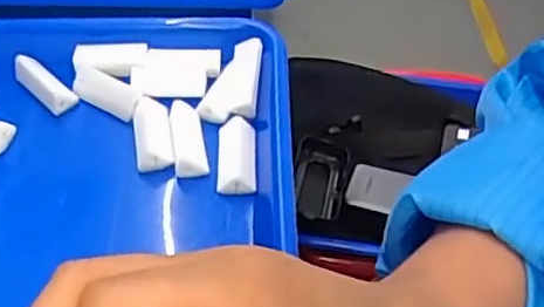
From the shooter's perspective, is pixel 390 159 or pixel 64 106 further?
pixel 390 159

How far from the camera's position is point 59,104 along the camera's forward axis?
430 millimetres

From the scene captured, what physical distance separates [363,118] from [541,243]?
0.52 meters

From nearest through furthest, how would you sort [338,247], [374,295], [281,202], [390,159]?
1. [374,295]
2. [281,202]
3. [338,247]
4. [390,159]

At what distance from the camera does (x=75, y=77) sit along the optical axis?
1.457 feet

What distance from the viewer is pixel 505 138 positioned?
0.31 meters

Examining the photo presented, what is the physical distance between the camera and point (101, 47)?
45.0 centimetres

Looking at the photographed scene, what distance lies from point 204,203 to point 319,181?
382 mm

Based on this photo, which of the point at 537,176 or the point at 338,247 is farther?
the point at 338,247

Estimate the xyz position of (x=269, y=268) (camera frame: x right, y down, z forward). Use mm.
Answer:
(-1, 32, 199)

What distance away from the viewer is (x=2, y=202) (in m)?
0.39

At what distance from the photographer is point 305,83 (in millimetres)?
785

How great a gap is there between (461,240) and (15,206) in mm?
242

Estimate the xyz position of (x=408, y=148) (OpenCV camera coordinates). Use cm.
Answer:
(14.3, -0.5, 76.3)

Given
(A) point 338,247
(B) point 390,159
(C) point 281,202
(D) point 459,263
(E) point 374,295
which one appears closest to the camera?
(E) point 374,295

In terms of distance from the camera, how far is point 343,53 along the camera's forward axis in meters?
2.47

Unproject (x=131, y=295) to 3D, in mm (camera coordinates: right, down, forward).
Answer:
(-36, 37, 184)

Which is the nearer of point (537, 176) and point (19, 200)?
point (537, 176)

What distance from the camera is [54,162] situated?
415 mm

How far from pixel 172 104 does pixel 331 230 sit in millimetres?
302

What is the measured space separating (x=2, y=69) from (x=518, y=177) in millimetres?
325

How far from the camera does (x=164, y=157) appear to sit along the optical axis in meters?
0.40

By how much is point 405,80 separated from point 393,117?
0.06 meters
